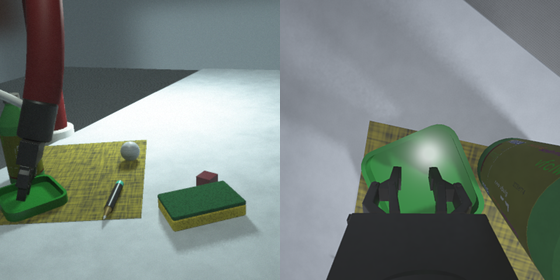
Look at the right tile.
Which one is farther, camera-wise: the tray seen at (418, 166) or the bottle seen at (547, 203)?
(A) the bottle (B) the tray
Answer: (B)
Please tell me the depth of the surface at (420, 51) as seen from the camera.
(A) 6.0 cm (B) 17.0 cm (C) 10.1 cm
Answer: (B)
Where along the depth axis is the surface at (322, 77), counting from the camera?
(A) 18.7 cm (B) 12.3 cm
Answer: (A)
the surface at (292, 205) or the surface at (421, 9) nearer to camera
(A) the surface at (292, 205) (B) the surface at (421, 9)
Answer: (B)
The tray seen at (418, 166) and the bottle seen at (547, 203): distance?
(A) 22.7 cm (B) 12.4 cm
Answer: (B)
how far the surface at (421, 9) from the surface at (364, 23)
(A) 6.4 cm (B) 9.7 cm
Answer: (A)
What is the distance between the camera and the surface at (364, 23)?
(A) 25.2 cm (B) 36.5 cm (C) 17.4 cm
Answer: (C)
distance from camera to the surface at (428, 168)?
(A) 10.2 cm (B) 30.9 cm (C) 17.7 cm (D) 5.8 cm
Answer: (C)
